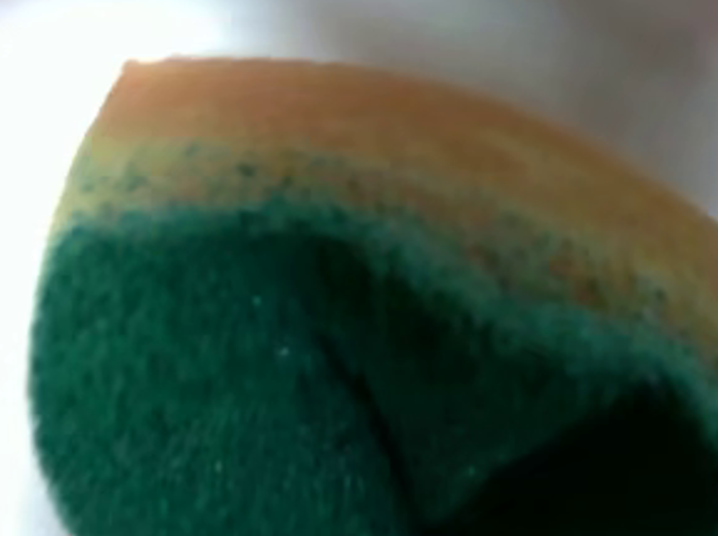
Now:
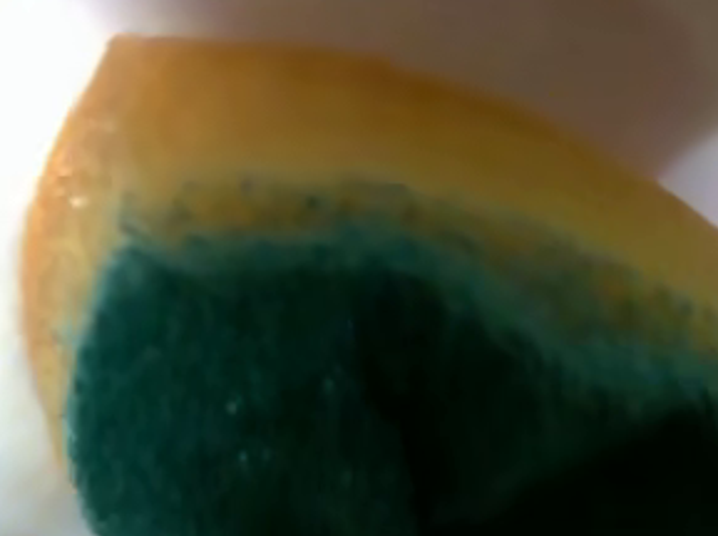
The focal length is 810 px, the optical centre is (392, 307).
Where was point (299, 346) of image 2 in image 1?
moved
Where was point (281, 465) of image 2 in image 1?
moved
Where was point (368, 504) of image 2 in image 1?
moved
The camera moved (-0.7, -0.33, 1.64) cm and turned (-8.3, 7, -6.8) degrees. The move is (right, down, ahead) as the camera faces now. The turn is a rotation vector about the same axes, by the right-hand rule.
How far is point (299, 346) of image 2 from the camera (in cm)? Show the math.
Match in image 1: it moved, so can't triangulate
Depth by eye ~ 7.8 cm
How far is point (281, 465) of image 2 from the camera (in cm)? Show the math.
Match in image 1: it moved, so can't triangulate
Depth by eye ~ 7.9 cm
